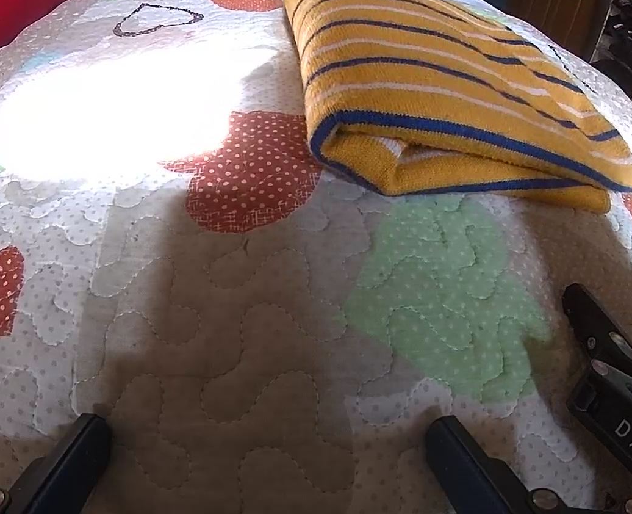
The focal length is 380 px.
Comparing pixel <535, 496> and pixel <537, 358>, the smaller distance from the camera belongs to pixel <535, 496>.
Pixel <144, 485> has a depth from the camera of 8.0 cm.
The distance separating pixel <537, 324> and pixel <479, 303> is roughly 2.9 cm.
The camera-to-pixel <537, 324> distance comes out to 13.0 cm.
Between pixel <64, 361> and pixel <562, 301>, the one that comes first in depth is pixel <64, 361>.
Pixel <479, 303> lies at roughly 13.1 cm from the camera.
